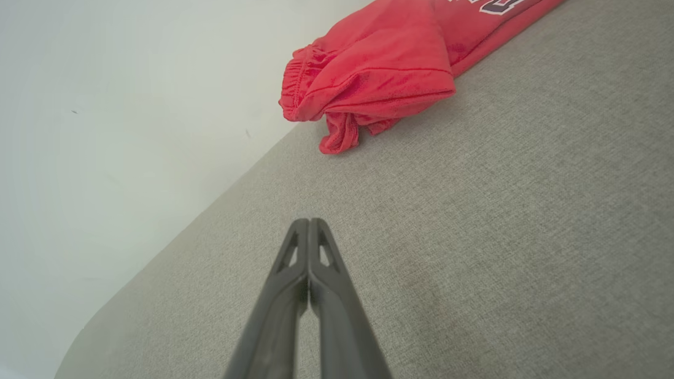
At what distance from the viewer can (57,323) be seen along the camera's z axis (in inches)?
28.54

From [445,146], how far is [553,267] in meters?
0.10

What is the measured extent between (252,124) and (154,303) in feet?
1.10

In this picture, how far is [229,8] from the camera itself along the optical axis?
1.467 feet

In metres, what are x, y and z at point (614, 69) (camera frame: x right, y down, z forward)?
(0.152, -0.066, 0.169)

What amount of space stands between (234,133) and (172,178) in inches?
6.14

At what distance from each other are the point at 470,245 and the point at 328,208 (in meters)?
0.11

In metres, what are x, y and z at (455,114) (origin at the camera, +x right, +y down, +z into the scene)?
(0.084, -0.053, 0.219)

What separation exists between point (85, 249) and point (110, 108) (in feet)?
1.15

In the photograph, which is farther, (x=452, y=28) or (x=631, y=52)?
(x=452, y=28)

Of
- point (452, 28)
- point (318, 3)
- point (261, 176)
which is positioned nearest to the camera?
point (452, 28)

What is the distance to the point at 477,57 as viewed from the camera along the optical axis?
23.7 centimetres

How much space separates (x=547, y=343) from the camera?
0.400 feet

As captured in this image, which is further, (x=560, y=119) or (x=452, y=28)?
(x=452, y=28)

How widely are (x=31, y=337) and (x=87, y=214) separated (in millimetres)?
510

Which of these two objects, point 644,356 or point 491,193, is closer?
point 644,356

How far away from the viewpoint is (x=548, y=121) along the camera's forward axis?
0.573 feet

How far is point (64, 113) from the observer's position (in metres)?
0.47

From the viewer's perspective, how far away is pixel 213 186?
23.63 inches

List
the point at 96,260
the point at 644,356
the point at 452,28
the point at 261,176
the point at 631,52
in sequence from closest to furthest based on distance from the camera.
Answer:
the point at 644,356
the point at 631,52
the point at 452,28
the point at 261,176
the point at 96,260

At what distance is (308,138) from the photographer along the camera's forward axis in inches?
13.63

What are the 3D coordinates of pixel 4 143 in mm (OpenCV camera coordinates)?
(-586, -83, 478)

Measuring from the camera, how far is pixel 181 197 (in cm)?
60.0
